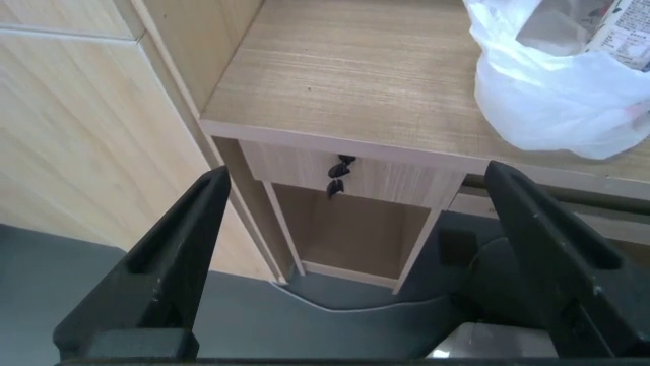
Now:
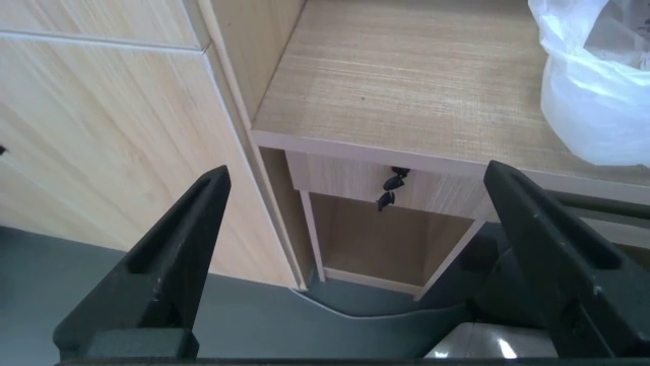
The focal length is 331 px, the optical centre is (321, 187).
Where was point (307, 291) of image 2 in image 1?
[287, 285]
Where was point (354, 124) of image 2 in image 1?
[298, 113]
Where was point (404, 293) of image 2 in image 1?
[382, 286]
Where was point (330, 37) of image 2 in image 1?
[285, 30]
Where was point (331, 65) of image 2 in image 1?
[282, 57]
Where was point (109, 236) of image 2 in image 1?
[89, 229]
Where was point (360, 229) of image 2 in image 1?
[338, 223]
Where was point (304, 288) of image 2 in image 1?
[284, 281]
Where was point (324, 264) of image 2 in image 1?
[302, 258]
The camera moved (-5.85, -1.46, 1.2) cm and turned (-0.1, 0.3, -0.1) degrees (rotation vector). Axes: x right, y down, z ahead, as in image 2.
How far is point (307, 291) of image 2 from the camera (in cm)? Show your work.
Same point in image 1: (287, 285)
Lens distortion: small
With the camera's turn undone = (287, 285) rotated by (0.1, -0.3, 0.1) degrees = (285, 284)
Parallax in x = 285 - 307 = -22 px
Pixels from centre = 285 - 321 = -36 px
Depth = (focal length * move right - pixels from centre * move ahead) / parallax = (331 * (-5.85) - (-36) * 1.2) / (-22) = (-1936.35 - (-43.2)) / (-22) = -1893.15 / (-22) = 86.1 cm
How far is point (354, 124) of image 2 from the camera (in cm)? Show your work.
Same point in image 1: (298, 113)
Lens distortion: small
With the camera's turn undone = (298, 113) rotated by (0.1, -0.3, 0.1) degrees = (296, 112)
Parallax in x = 296 - 354 = -58 px
Pixels from centre = 296 - 321 = -25 px
Depth = (focal length * move right - pixels from centre * move ahead) / parallax = (331 * (-5.85) - (-25) * 1.2) / (-58) = (-1936.35 - (-30)) / (-58) = -1906.35 / (-58) = 32.9 cm
